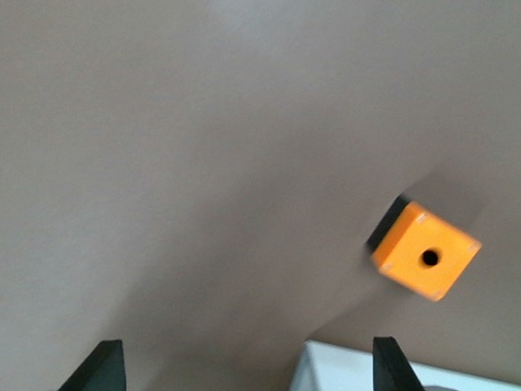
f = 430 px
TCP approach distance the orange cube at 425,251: 27.5 centimetres
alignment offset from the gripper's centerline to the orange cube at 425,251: right by 16.9 centimetres, down by 3.4 centimetres
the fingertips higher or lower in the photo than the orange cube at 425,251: lower
